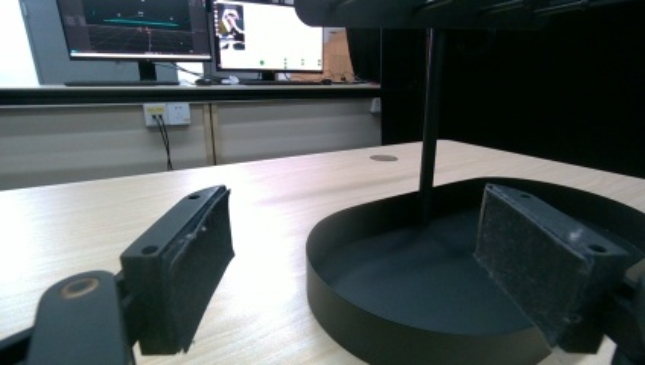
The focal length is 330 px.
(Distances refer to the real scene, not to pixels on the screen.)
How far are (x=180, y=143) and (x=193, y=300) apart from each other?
1384mm

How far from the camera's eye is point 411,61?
1.497 metres

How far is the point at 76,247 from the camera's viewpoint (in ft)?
0.885

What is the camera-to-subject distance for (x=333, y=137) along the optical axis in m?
1.656

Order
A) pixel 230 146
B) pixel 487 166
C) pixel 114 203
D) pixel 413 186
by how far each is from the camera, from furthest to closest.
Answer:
pixel 230 146 → pixel 487 166 → pixel 413 186 → pixel 114 203

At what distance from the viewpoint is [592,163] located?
0.869 m

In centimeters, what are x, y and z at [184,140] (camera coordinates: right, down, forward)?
(-56.2, -17.2, 134.2)

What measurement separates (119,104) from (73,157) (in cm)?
25.7

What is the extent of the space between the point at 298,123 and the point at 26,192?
1216 millimetres

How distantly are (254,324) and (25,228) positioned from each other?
10.41 inches

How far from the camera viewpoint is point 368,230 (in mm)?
286

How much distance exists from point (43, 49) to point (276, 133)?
1.085 m

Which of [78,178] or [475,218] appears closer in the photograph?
[475,218]

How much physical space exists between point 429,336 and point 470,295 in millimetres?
82

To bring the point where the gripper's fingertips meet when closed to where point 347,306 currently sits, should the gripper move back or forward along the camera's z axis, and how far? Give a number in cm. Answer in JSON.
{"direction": "forward", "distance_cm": 4.9}

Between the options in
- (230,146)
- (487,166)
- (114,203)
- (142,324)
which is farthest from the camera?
(230,146)

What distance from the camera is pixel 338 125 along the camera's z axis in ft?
5.405

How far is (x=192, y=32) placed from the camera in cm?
150.1

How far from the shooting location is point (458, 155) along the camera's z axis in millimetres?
607

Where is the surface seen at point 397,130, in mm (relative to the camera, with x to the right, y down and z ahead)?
(363, -255, 1597)

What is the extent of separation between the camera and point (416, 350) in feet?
0.486

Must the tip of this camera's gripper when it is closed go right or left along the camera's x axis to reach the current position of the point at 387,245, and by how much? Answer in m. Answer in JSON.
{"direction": "right", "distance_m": 0.044}

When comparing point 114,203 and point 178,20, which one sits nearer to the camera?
point 114,203

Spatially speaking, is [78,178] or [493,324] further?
[78,178]

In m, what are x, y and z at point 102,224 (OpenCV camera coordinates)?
(-0.210, 0.040, 0.312)

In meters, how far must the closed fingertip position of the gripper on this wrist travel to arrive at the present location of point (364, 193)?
0.292

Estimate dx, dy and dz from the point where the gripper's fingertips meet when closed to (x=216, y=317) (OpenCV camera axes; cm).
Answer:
(-7.2, 7.1, 8.0)
